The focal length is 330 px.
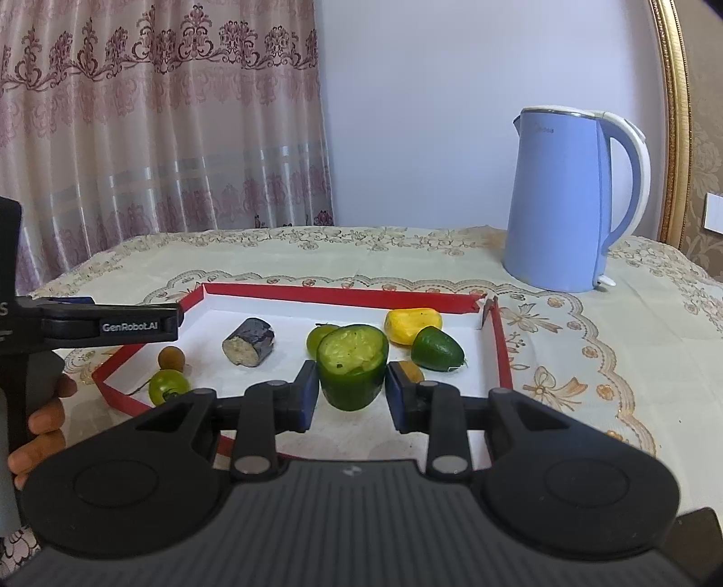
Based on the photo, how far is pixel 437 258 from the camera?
1.568 ft

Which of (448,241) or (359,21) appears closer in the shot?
(448,241)

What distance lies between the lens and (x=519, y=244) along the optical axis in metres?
0.396

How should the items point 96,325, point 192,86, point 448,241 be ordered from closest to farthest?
point 96,325
point 448,241
point 192,86

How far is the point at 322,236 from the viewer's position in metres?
0.604

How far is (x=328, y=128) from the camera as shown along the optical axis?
1.271 metres

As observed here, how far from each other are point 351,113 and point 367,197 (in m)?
0.344

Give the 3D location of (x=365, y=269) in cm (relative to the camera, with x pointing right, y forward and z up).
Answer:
(2.0, 45.6, 2.3)

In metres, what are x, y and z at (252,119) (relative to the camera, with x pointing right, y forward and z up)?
(-0.353, 1.074, 0.598)

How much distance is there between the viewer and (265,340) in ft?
0.885

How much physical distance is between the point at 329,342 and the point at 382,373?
2.5cm

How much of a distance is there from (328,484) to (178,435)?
35 millimetres

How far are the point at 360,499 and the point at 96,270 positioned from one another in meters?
0.739

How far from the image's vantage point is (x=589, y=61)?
58.7cm

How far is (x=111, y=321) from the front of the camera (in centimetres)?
14.4

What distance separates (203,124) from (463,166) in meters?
0.868

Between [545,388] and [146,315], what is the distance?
0.277 m

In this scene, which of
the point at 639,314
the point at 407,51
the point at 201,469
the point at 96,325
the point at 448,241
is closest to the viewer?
the point at 201,469

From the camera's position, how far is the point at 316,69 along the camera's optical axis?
1.162 metres

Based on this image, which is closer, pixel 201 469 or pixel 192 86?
pixel 201 469

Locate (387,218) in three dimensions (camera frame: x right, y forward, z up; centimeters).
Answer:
(14.2, 128.9, 26.3)

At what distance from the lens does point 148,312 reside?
163 mm

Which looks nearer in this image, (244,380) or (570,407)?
(570,407)
